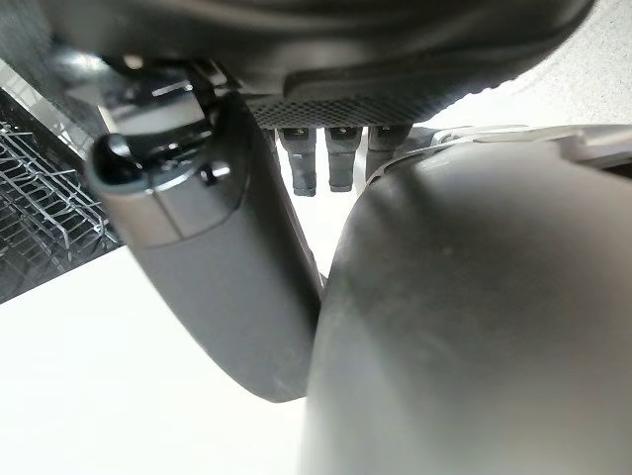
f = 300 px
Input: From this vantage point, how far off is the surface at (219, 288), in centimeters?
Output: I'd say 7.4 cm.
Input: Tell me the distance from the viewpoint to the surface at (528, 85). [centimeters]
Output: About 65.2 cm.
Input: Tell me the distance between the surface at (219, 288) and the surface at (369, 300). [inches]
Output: Around 1.5 in.
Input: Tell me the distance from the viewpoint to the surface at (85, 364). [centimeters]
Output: That's 31.6 cm.
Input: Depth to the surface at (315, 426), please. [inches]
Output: 3.1 in from the camera.
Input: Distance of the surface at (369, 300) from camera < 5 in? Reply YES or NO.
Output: YES
